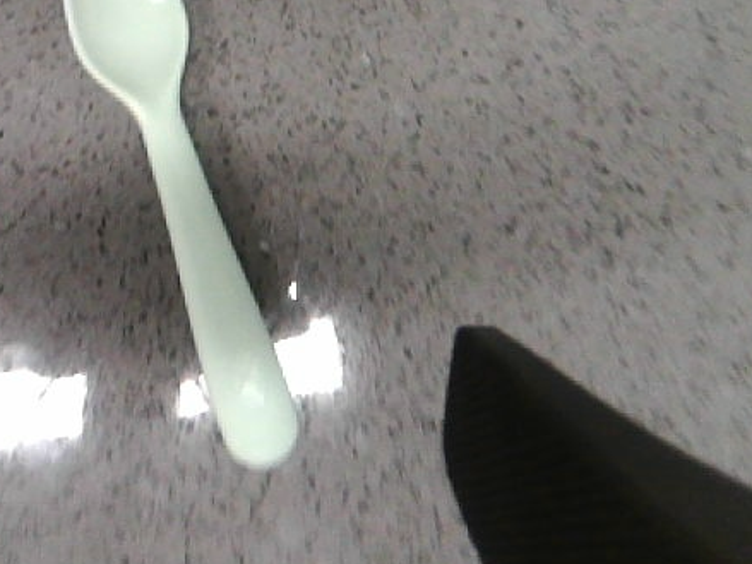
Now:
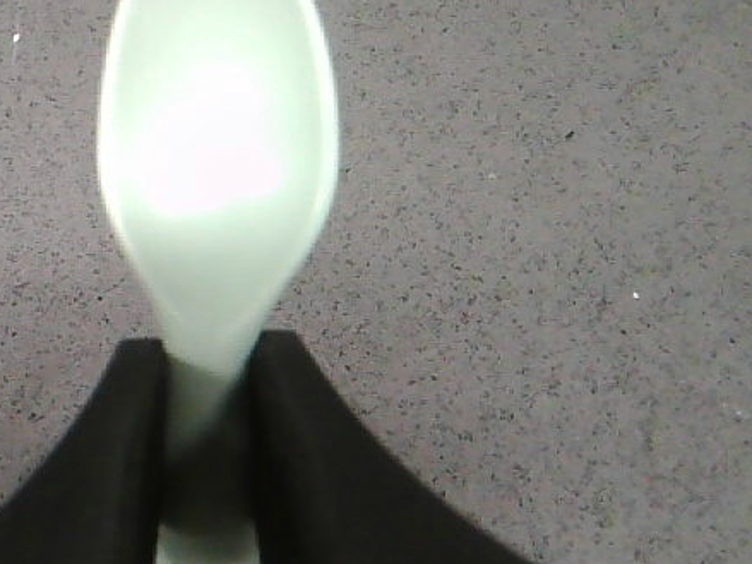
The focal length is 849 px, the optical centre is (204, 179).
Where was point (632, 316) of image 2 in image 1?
out of view
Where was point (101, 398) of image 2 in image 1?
on the gripper
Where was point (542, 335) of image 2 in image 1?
[727, 281]
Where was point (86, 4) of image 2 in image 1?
out of view
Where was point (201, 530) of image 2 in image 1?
moved
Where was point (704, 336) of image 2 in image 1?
out of view
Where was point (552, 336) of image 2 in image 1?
[743, 283]
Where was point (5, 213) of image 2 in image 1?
out of view
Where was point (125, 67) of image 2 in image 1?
moved
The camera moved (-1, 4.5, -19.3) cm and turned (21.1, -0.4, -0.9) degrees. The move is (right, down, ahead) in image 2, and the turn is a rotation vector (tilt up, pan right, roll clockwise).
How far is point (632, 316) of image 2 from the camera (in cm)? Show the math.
Same point in image 1: out of view, so can't triangulate
Depth ≈ 42.3 cm
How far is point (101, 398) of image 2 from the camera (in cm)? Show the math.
Same point in image 1: it moves with the camera, so can't triangulate
Depth ≈ 9.8 cm
